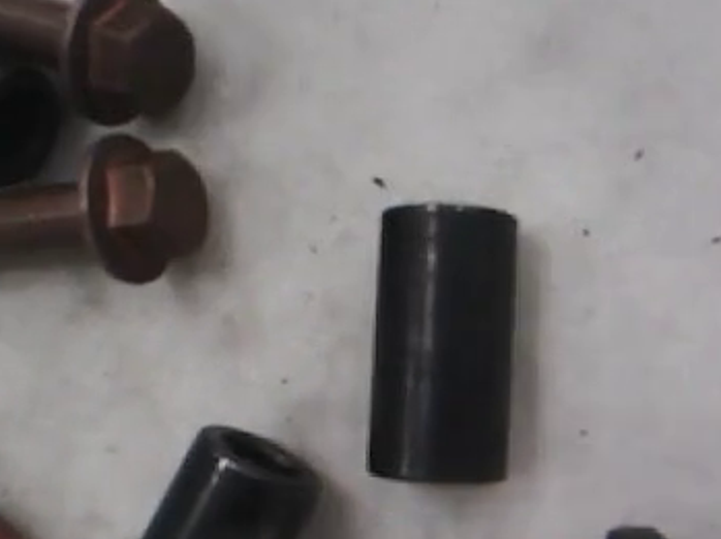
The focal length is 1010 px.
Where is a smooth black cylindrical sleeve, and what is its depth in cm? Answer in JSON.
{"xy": [447, 306], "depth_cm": 13.3}
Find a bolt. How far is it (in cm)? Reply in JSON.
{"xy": [120, 52], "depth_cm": 13.8}
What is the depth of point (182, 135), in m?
0.158
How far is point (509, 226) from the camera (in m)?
0.135
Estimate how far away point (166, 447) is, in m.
0.156
